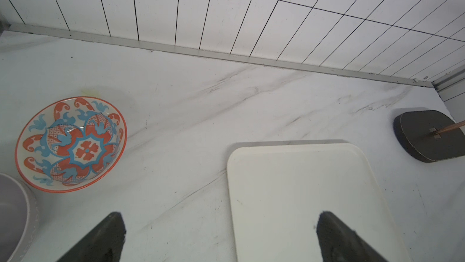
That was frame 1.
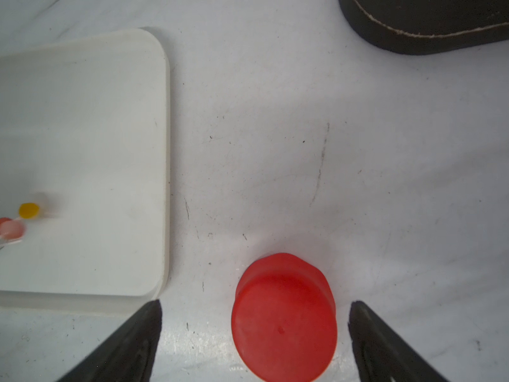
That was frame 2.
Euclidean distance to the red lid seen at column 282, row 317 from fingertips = 41 millimetres.
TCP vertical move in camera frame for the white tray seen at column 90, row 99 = Up.
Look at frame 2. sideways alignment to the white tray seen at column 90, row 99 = 152 millimetres left.
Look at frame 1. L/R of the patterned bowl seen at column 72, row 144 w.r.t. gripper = Left.
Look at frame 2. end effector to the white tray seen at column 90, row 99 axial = 146 millimetres.
